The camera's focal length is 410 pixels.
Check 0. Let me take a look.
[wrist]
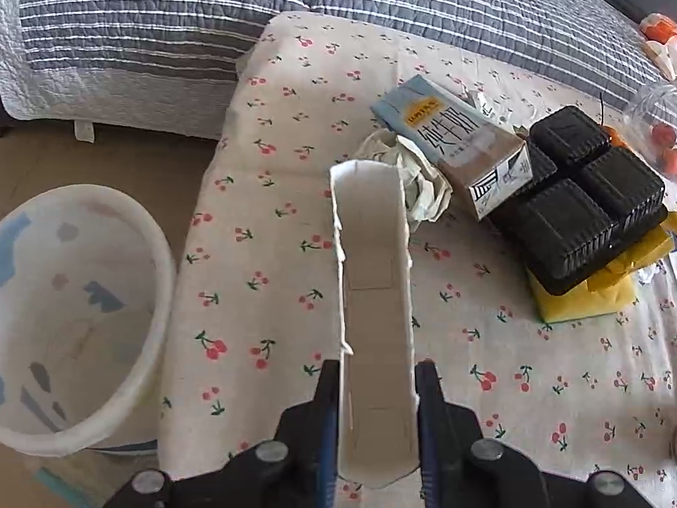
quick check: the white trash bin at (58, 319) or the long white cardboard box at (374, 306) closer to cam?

The long white cardboard box.

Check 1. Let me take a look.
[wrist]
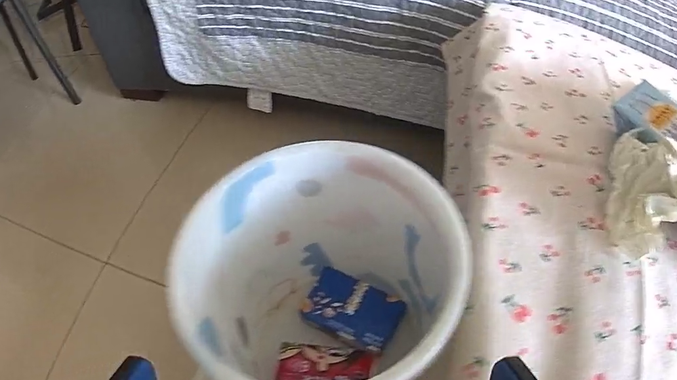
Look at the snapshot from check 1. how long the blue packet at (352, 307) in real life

0.091 meters.

